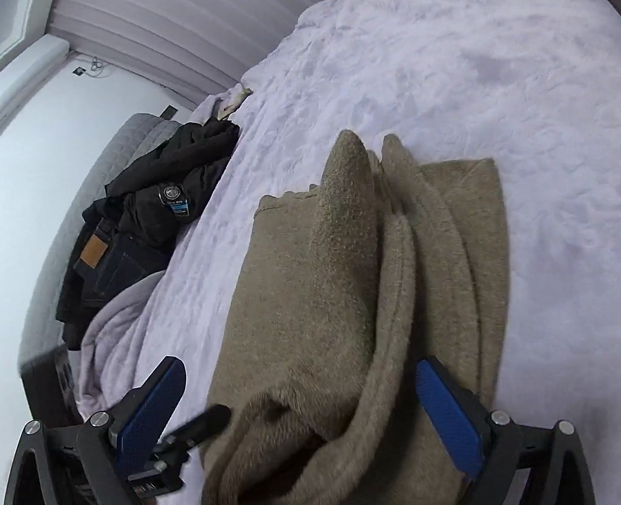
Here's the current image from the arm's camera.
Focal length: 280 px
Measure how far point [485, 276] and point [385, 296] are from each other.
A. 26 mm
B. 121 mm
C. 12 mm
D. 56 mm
D. 56 mm
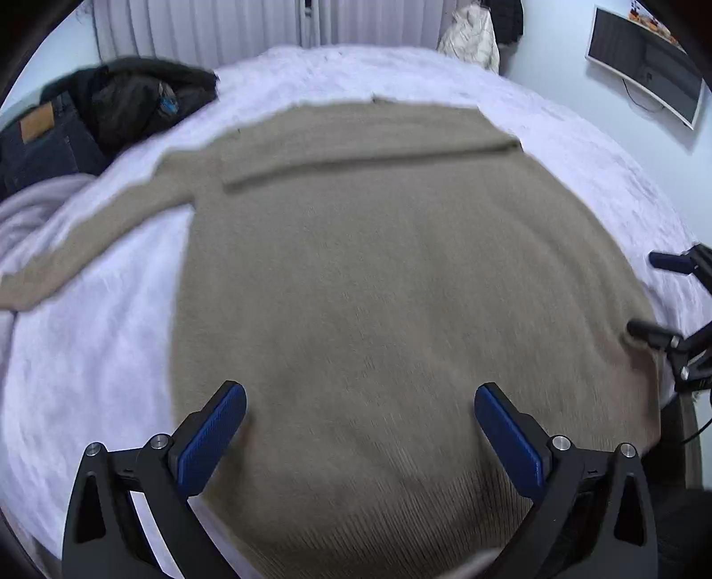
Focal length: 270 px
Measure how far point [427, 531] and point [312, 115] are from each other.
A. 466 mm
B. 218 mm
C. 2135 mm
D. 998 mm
A. 466 mm
